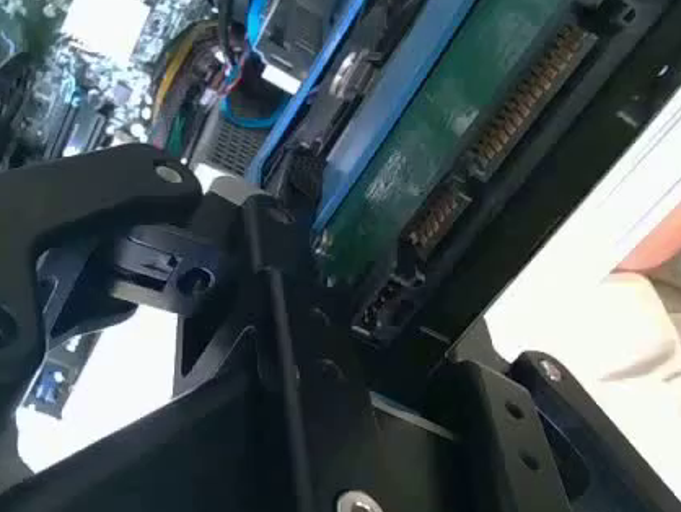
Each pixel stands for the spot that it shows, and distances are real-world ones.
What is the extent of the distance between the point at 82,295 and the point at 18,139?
40.9 cm

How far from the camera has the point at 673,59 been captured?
0.277ft

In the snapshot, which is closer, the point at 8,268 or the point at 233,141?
the point at 8,268

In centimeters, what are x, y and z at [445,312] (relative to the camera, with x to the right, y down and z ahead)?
(1.7, 0.9, 10.6)

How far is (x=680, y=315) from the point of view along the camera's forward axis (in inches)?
26.62

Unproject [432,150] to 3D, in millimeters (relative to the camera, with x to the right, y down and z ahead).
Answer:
(15, -17, 104)

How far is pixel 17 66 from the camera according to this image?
379 millimetres

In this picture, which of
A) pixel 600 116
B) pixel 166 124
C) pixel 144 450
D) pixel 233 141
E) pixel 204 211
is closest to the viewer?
pixel 144 450

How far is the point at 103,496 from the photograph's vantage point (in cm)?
6.1

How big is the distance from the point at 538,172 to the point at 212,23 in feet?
1.018

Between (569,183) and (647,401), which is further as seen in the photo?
(647,401)

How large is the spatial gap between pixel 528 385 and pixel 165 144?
12.32 inches

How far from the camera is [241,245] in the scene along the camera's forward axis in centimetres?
10.6

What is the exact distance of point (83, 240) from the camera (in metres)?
0.092

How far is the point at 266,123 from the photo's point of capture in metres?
0.373

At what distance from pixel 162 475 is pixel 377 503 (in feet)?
0.073

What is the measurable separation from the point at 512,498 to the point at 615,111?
0.052 metres

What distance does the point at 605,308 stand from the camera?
0.630 m

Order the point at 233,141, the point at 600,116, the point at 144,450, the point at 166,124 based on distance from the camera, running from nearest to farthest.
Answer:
the point at 144,450, the point at 600,116, the point at 233,141, the point at 166,124

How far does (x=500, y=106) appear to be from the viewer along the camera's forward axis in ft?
0.307

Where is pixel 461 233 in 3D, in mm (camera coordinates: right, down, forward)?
(19, -3, 99)

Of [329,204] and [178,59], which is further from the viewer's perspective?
[178,59]

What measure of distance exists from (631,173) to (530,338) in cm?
17.6
